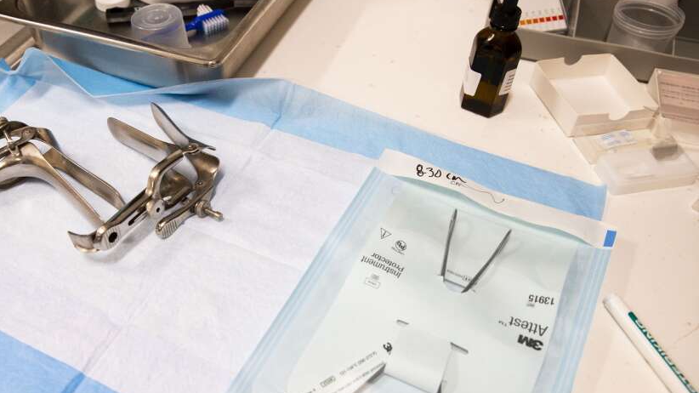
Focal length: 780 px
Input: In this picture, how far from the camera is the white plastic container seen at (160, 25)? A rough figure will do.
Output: 690 mm.
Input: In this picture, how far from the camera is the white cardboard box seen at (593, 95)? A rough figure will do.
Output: 672 mm.
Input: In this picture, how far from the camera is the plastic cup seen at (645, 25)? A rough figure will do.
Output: 686 mm.
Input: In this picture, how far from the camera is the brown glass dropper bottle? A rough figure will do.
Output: 630 mm.
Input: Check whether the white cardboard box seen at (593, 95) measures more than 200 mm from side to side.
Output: No.
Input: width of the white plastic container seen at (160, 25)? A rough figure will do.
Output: 36 mm.
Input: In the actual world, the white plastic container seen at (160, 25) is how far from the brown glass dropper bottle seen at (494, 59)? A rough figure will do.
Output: 286 mm.
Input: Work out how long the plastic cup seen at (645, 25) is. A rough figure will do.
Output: 62 mm.
